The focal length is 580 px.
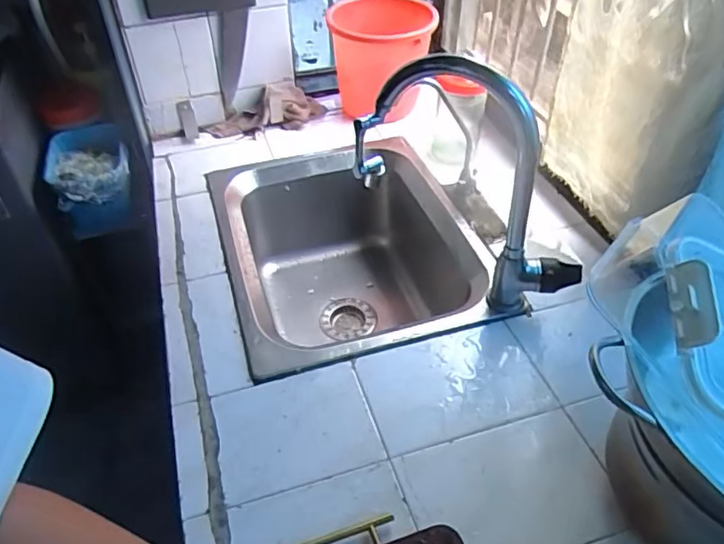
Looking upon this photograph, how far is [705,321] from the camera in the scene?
40.4 centimetres

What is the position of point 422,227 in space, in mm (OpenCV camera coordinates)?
(119, -87, 1130)

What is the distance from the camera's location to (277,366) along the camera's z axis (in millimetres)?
747

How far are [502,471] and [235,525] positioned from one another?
29.7cm

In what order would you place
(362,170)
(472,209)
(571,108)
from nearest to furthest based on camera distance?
1. (362,170)
2. (571,108)
3. (472,209)

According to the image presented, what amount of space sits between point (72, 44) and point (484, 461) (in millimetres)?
1210

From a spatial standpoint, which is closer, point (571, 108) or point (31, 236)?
point (571, 108)

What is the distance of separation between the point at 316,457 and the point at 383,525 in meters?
0.11

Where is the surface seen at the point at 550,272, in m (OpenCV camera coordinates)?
(0.245, 0.000, 0.759)

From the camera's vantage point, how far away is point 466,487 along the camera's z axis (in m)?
0.63

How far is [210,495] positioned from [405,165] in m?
0.67

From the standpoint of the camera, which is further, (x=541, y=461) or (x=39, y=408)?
(x=541, y=461)

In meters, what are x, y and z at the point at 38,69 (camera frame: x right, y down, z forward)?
(-0.690, -0.433, 1.203)

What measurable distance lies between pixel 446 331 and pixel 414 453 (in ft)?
0.61

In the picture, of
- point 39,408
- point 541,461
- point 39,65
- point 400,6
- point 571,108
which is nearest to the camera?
point 39,408

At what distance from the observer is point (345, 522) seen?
1.989 feet

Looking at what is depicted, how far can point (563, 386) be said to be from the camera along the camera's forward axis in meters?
0.74

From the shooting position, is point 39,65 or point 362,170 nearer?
point 362,170

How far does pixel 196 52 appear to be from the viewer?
1.06 m

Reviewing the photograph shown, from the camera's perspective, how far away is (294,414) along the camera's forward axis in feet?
2.31

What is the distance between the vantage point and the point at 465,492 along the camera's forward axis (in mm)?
629

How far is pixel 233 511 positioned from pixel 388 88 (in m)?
0.50

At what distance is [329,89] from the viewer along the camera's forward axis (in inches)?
49.59
